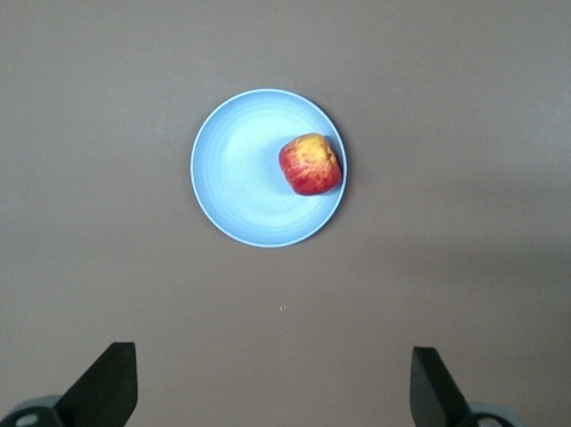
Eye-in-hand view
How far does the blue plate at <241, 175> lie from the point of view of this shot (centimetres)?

It's 61.3 cm away.

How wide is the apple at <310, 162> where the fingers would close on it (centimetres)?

Somewhere near 6.3 cm.

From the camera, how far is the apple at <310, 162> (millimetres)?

The camera is 530 mm from the apple at <310, 162>.

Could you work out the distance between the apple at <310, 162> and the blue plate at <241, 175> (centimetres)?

Approximately 12.2 cm.

